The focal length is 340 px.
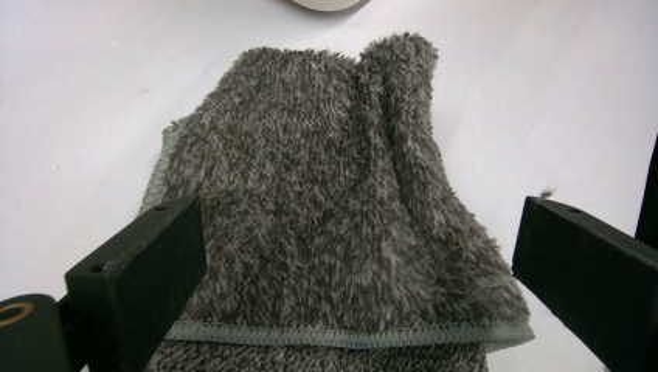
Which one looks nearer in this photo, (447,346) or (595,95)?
(447,346)

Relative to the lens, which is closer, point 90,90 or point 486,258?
point 486,258

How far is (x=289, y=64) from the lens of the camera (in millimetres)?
151

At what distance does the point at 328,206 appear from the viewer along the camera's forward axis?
0.133 meters

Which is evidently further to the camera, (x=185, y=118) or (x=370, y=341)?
(x=185, y=118)

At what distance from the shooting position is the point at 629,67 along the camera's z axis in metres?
0.219

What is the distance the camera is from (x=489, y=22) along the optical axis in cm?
22.7

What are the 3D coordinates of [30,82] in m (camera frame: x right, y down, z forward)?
(-0.161, -0.056, 0.180)

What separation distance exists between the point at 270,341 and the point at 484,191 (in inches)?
5.00

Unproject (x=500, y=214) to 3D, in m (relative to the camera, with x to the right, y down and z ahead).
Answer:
(0.086, 0.014, 0.168)

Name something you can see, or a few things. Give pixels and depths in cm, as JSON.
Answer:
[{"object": "cloth", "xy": [326, 202], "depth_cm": 13.4}]

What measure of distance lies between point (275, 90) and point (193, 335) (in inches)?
4.05

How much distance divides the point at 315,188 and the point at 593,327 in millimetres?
95

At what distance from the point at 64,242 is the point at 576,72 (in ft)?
0.984

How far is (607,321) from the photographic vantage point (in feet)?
0.220

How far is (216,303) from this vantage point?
114 millimetres

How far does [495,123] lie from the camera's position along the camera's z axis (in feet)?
0.630

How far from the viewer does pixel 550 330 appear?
0.147 meters
